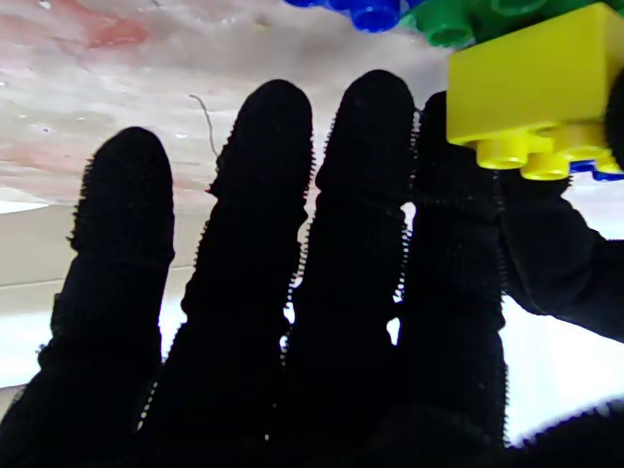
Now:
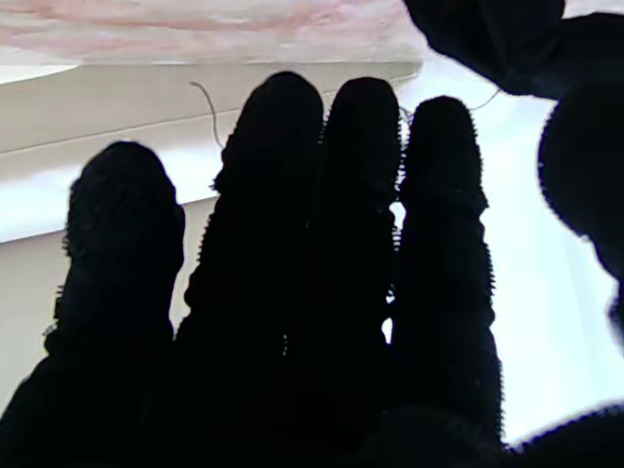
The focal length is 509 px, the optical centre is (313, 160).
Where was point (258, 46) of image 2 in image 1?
hidden
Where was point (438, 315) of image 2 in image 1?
on the gripper
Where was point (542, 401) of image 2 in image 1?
out of view
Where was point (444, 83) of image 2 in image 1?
hidden
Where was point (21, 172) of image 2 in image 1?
out of view
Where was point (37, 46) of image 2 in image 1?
[10, 186]
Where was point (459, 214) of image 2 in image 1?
on the gripper
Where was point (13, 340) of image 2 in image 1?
out of view
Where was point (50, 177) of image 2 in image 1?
out of view
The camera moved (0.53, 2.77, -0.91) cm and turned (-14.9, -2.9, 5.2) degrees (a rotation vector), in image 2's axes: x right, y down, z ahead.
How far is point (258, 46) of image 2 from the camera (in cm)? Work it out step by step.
Same point in image 1: hidden, so can't triangulate
Depth by eye ≈ 44.0 cm
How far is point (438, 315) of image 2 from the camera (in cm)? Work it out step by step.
Same point in image 1: it moves with the camera, so can't triangulate
Depth by eye ≈ 10.6 cm
